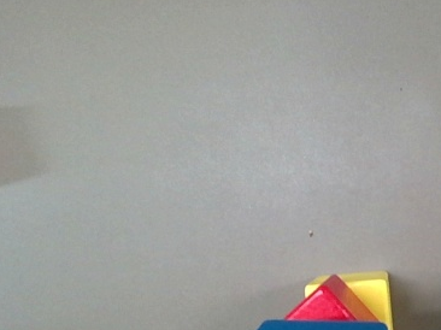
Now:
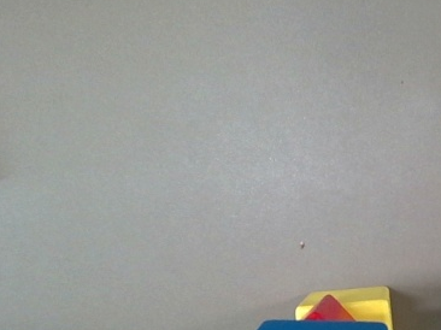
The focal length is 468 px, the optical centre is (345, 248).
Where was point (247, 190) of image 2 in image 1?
[262, 184]
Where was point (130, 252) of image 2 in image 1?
[157, 239]
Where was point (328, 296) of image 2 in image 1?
[334, 276]
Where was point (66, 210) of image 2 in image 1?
[100, 201]
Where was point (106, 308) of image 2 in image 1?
[134, 289]
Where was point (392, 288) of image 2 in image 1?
[390, 273]
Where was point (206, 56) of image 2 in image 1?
[227, 64]
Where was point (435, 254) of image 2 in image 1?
[430, 243]
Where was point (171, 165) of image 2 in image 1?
[194, 161]
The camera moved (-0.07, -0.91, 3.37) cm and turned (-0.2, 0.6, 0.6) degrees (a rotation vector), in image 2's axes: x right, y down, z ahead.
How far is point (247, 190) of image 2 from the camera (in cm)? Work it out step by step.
In image 1: (262, 184)
Lens distortion: small
With the camera's turn undone = (262, 184) rotated by (0.2, -0.6, -0.6) degrees = (256, 183)
Shift in x = 256 - 247 = 9 px, too small to triangulate
Depth ≈ 28.9 cm
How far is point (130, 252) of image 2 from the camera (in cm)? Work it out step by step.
In image 1: (157, 239)
Lens distortion: small
With the camera's turn undone = (157, 239) rotated by (0.2, -0.6, -0.6) degrees = (151, 239)
Shift in x = 151 - 130 = 21 px
Pixels from centre = 151 - 345 = -194 px
Depth = (focal length * move right - pixels from centre * move ahead) / shift = (468 * (-0.07) - (-194) * 3.37) / 21 = (-32.76 - (-653.78)) / 21 = 621.02 / 21 = 29.6 cm
